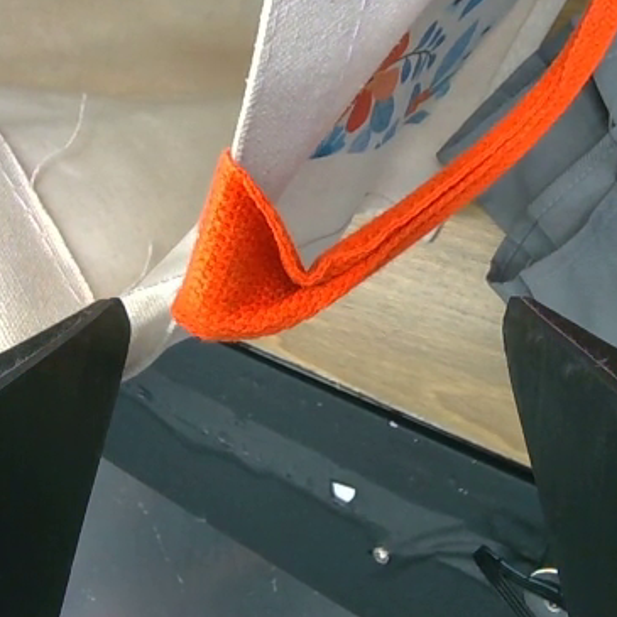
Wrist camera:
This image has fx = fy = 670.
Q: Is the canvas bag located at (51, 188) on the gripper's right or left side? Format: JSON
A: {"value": "left"}
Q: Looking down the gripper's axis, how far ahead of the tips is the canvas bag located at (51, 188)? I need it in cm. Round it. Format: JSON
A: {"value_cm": 5}
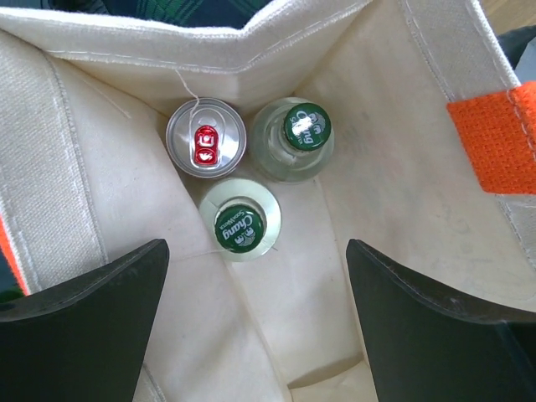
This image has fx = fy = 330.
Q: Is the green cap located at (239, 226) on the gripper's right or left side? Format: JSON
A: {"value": "left"}
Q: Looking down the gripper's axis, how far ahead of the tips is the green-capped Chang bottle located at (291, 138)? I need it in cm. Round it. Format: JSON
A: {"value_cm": 7}
